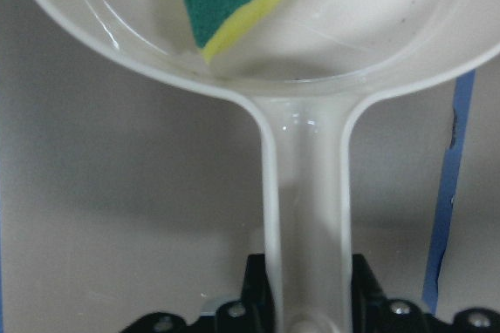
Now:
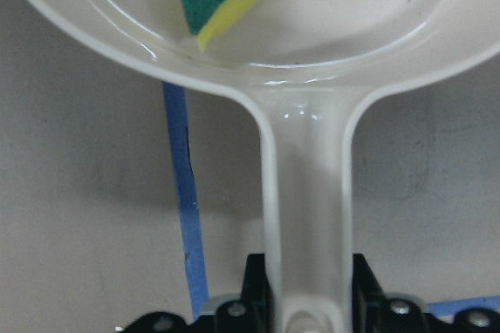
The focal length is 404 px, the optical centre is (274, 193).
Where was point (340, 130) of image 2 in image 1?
moved
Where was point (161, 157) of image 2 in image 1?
[419, 280]
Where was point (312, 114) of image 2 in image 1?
moved
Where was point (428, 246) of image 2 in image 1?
out of view
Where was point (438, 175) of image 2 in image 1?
out of view
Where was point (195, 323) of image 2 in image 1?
on the gripper
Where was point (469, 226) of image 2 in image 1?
out of view
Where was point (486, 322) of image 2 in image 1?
on the gripper
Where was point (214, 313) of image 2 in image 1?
on the gripper
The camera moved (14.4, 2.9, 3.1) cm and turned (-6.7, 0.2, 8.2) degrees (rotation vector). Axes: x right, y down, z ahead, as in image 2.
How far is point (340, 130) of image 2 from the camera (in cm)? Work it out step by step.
Match in image 1: it moved, so can't triangulate
Estimated depth ≈ 13.9 cm
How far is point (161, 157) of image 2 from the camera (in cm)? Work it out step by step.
Match in image 1: (419, 280)
Lens distortion: small
With the camera's turn undone = (419, 280) rotated by (6.7, -0.2, -8.2) degrees = (423, 211)
Parallax in x = 423 - 161 = 262 px
Pixels from centre = 423 - 274 = 149 px
Depth = (focal length * move right - pixels from centre * move ahead) / parallax = (404 * 14.4 - 149 * 3.1) / 262 = (5817.6 - 461.9) / 262 = 5355.7 / 262 = 20.4 cm
